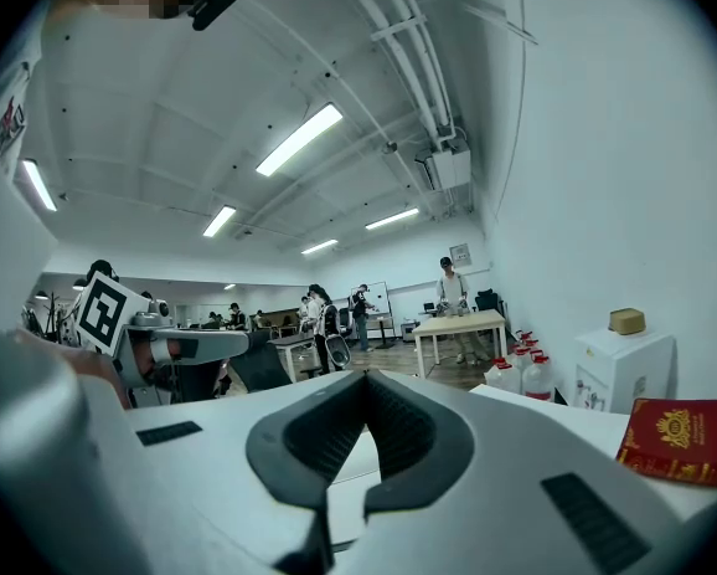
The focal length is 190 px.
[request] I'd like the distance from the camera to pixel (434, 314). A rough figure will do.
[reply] 15 ft
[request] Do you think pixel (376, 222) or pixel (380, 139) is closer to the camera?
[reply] pixel (380, 139)
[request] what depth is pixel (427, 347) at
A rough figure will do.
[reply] 13 ft
